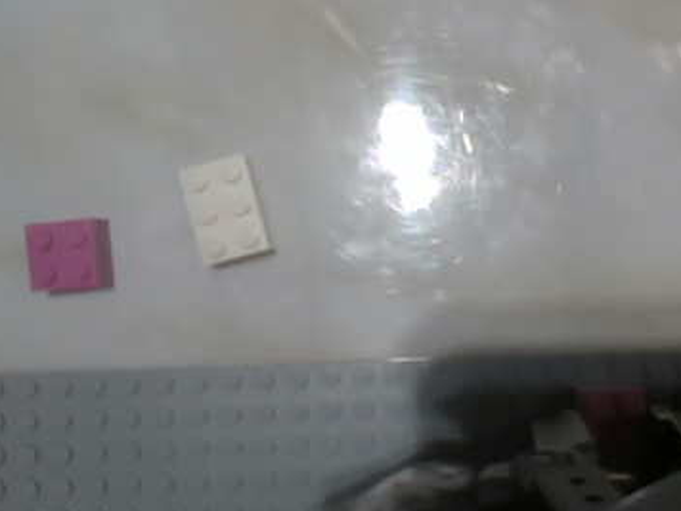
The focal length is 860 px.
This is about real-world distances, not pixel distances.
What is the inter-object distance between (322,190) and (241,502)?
0.078 meters

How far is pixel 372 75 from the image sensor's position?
21.7cm

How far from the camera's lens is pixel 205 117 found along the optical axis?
22.1 cm

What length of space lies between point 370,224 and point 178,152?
0.050 meters

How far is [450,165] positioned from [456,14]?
0.038 meters

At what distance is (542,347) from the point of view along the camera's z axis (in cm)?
21.1

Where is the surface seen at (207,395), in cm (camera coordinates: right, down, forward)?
(-3.2, 3.4, 21.8)

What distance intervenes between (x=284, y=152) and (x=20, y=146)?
6.4 centimetres

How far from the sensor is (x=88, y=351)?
0.223 metres

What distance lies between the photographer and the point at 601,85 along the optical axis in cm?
21.1

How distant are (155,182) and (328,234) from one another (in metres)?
0.044

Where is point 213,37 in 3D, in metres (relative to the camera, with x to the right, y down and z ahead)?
(-0.031, -0.054, 0.221)

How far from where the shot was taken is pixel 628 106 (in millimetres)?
210

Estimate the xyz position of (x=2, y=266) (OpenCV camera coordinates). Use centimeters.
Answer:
(-8.1, 0.3, 22.5)

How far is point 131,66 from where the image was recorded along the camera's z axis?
223 mm

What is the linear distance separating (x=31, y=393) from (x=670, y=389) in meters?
0.156

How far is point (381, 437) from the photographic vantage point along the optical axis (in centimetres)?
21.3

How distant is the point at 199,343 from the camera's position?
220 millimetres
